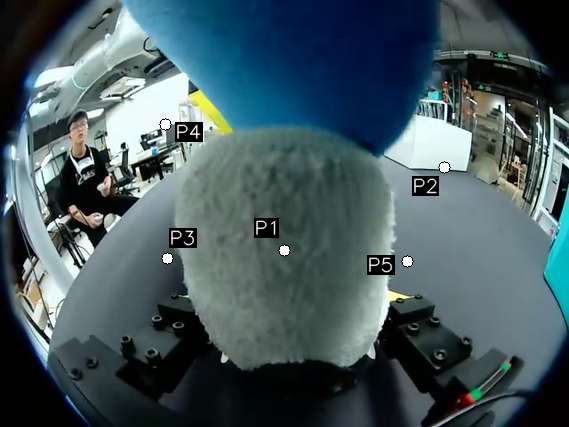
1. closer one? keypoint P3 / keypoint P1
keypoint P1
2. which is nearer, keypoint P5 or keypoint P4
keypoint P5
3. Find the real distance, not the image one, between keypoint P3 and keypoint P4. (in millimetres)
5368 mm
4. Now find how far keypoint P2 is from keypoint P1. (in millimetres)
598 mm
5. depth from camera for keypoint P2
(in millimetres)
412 mm
